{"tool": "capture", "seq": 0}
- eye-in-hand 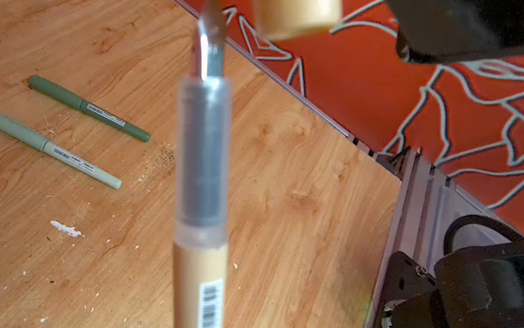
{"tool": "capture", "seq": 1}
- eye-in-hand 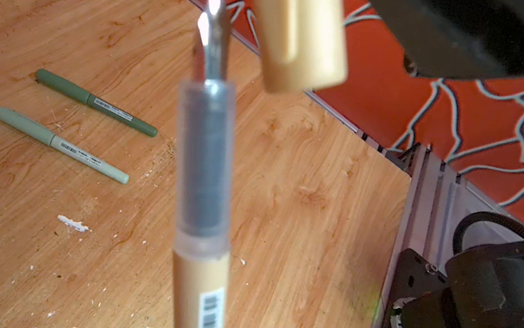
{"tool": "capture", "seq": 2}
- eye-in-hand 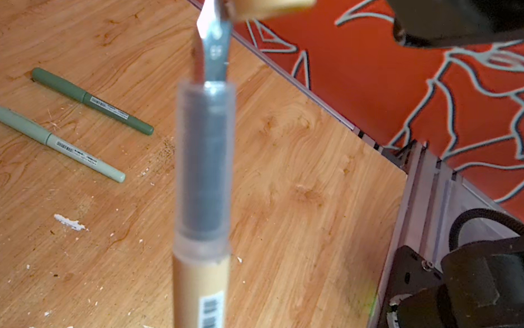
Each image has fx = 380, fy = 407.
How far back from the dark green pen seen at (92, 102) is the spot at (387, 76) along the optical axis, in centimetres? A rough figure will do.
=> 25
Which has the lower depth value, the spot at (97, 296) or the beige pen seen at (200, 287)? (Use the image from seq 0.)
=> beige pen seen at (200, 287)
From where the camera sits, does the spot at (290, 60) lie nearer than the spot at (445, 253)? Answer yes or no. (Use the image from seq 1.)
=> Yes
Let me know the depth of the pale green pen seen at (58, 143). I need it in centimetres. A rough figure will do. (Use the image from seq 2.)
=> 34
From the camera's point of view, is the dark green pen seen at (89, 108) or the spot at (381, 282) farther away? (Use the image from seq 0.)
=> spot at (381, 282)
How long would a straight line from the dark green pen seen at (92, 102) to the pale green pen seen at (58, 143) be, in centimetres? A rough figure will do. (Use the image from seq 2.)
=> 7
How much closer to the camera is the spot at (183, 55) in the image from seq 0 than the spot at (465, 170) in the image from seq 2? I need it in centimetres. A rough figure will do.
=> 15
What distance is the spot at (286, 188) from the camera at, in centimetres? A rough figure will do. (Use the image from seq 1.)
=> 46
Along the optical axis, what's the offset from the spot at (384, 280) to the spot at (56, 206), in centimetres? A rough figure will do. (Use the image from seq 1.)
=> -15
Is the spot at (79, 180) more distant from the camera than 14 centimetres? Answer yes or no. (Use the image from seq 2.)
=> Yes
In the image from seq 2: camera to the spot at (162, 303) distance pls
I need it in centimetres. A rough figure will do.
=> 31
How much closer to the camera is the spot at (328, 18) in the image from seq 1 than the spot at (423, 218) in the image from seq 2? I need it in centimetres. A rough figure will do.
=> 50
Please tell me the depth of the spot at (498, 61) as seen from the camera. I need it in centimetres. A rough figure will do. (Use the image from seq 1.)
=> 10
